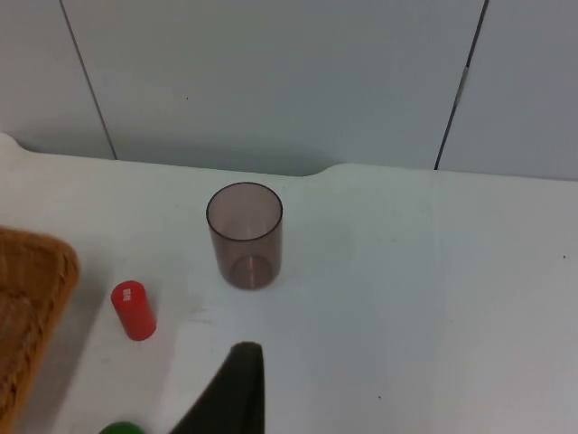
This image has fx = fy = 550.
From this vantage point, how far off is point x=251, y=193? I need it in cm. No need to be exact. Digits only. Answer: 52
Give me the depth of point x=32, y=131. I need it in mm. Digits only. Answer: 700
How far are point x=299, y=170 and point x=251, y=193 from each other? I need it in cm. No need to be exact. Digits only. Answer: 18
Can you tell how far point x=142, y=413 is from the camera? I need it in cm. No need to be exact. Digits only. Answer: 48
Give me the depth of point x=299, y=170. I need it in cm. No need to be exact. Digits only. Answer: 69
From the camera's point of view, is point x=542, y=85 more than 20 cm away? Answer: yes
